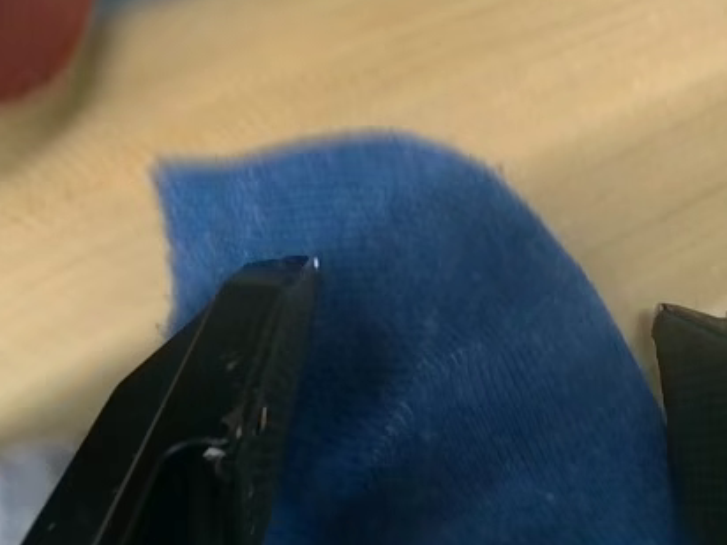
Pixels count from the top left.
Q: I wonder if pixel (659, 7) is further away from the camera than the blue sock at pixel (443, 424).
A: yes
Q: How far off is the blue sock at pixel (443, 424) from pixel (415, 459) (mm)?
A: ~6 millimeters
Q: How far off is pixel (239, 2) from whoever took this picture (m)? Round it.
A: ~0.16 meters
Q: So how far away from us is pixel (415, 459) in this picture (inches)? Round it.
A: ~4 inches
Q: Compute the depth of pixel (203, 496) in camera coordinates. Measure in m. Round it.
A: ~0.07 meters
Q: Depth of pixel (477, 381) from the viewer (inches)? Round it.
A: ~4 inches
